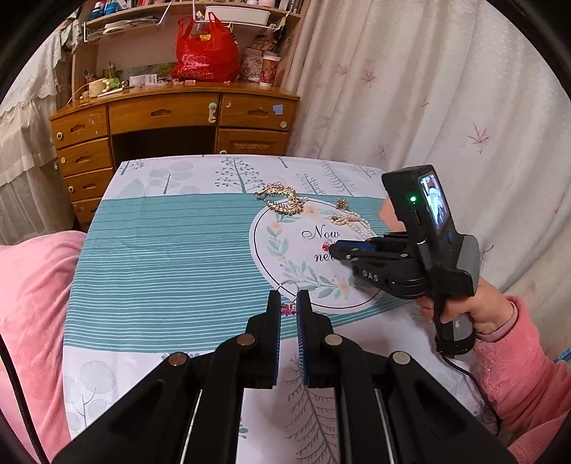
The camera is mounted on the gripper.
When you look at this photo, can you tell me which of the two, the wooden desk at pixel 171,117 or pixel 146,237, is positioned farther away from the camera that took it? The wooden desk at pixel 171,117, by depth.
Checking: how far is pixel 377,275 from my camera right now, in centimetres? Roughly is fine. Approximately 18 cm.
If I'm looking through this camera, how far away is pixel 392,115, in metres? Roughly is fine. Pixel 392,115 sits about 0.52 m away.
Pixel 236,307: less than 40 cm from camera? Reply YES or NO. YES
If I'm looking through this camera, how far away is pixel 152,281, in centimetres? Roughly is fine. 20 cm, roughly.
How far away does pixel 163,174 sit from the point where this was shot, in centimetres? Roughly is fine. Looks like 33 cm.
